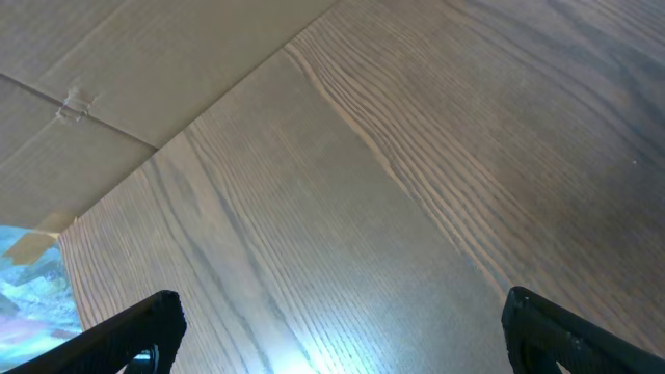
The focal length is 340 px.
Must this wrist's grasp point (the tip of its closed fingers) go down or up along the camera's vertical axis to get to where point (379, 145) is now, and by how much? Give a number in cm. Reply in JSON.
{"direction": "up", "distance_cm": 8.3}

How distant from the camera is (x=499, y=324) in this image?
3.29 inches

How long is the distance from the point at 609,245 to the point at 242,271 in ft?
1.240

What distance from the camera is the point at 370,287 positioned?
0.356 meters

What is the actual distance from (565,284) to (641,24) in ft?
0.935

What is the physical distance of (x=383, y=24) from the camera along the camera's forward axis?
450 mm

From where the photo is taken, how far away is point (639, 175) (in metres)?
0.312

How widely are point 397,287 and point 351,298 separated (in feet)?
0.164

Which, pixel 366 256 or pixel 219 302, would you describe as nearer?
pixel 366 256

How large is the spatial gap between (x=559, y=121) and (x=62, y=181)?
622 mm

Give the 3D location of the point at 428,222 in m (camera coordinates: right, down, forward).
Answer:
(0.099, 0.037, 0.357)

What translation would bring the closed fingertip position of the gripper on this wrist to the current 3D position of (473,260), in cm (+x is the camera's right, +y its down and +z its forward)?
(13.8, 3.8, 23.8)

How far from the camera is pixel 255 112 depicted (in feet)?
1.549

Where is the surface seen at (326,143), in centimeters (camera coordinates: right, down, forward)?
(-1.0, -5.5, 42.3)

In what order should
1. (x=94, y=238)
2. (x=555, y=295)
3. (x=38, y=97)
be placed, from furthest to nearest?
(x=94, y=238)
(x=38, y=97)
(x=555, y=295)

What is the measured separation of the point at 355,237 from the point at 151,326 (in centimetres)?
30.4

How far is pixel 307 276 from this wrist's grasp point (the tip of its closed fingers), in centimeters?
29.4

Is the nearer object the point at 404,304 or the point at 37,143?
the point at 404,304

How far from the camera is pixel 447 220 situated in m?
0.352

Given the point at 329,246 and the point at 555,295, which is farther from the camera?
the point at 329,246

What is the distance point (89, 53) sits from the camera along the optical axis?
0.368 m

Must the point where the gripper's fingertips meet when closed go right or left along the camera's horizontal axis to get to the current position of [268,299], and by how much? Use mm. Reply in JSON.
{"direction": "left", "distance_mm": 75}

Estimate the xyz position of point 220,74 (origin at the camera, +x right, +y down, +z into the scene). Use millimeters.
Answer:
(-162, -160, 475)

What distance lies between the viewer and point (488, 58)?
1.282 ft

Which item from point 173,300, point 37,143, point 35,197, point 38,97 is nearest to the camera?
point 173,300

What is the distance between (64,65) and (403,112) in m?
0.382

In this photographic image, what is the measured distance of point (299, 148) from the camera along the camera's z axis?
0.433 m
